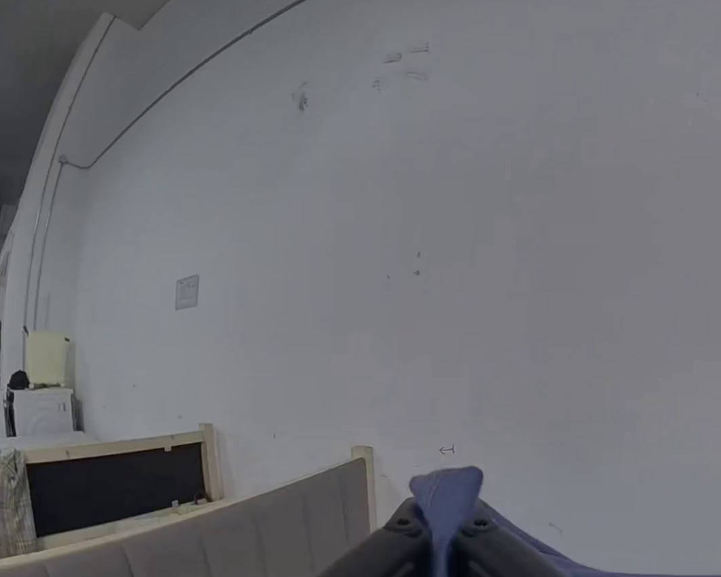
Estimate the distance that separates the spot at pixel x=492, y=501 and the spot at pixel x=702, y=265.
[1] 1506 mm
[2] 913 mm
2
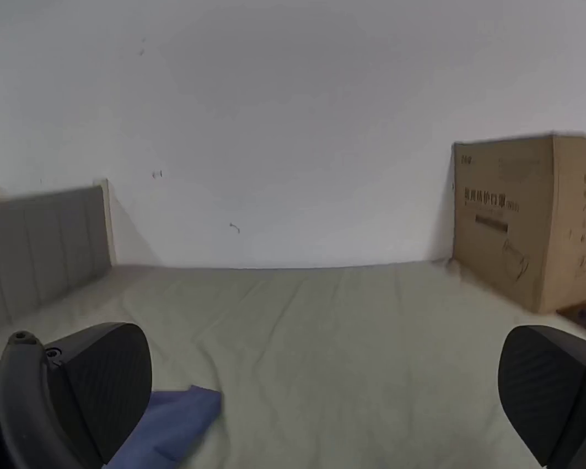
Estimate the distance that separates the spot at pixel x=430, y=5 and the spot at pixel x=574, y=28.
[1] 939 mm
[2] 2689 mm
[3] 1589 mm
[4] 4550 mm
1
